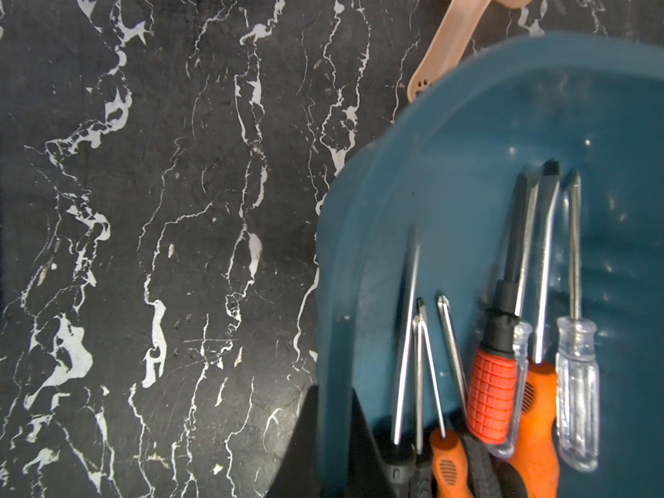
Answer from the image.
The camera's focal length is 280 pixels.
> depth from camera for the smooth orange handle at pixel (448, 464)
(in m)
0.141 m.
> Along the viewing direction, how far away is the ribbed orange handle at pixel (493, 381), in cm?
14.1 cm.
